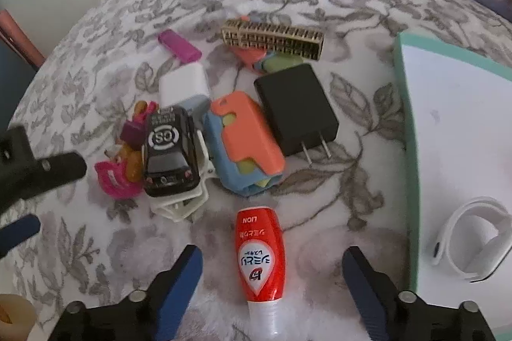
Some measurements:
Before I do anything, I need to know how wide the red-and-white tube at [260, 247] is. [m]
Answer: Approximately 0.025 meters.
